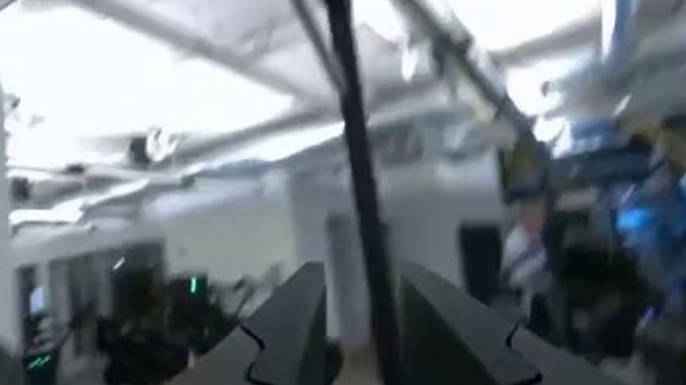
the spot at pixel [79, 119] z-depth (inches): 127
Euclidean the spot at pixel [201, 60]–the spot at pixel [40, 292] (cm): 205
